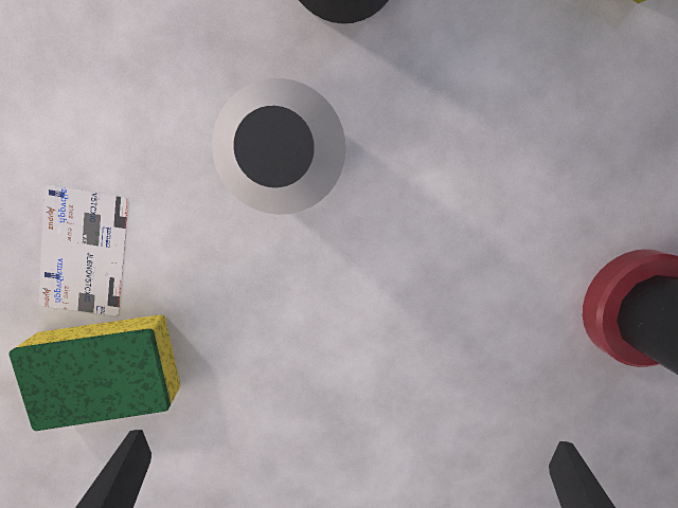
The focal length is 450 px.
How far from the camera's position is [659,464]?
1.289 ft

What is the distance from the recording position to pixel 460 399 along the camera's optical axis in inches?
14.30

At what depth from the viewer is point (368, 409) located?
0.358 m

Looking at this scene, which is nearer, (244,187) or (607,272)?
(244,187)

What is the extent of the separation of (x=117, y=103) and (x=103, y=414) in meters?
0.207

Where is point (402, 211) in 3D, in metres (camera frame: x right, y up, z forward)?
(0.045, 0.031, 0.326)

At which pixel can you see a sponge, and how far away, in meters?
[96,373], 0.299 meters

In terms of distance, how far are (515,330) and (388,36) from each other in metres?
0.236

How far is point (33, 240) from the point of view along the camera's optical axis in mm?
310

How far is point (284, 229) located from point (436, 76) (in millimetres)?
148

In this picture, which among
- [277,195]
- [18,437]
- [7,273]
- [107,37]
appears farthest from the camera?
[18,437]

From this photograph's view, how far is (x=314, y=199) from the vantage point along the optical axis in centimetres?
21.5

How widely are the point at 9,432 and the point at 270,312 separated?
0.707 feet

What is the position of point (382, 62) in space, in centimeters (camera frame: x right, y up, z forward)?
(2.9, 12.8, 30.3)

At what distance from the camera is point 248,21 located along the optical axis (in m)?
0.291

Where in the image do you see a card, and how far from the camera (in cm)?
(82, 250), 31.3 cm

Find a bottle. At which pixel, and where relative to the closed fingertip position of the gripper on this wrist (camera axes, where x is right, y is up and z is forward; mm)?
(279, 146), offset (-25, 92, 48)

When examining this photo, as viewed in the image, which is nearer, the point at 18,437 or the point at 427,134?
the point at 427,134

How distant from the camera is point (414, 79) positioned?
0.307 meters

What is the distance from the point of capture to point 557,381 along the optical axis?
36.7 centimetres
